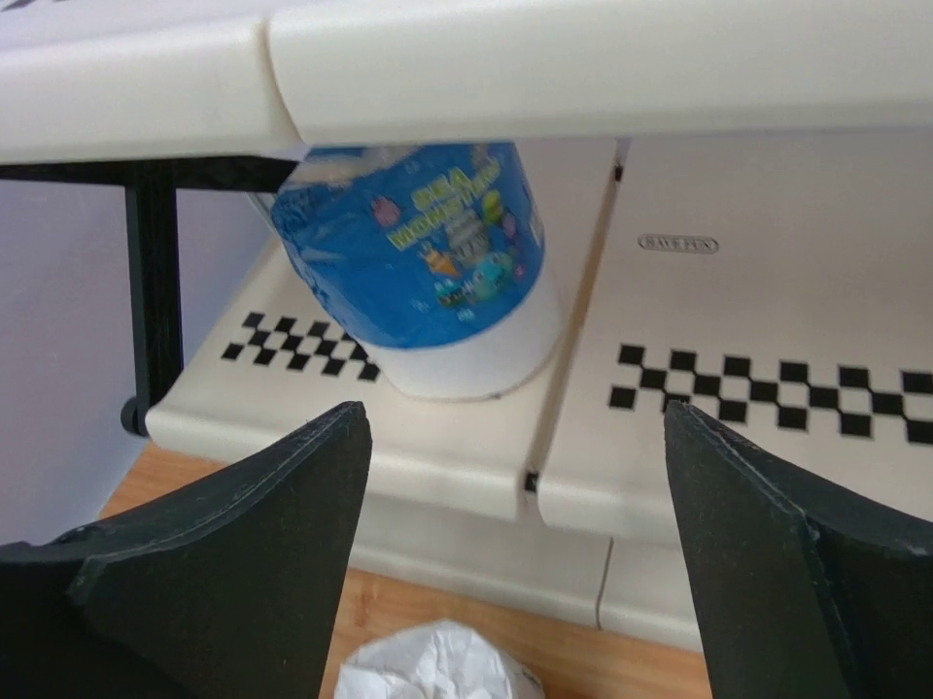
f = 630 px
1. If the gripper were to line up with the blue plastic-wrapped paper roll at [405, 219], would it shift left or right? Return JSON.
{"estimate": "left"}
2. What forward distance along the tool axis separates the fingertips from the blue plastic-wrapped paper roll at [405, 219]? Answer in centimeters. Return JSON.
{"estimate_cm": 9.4}
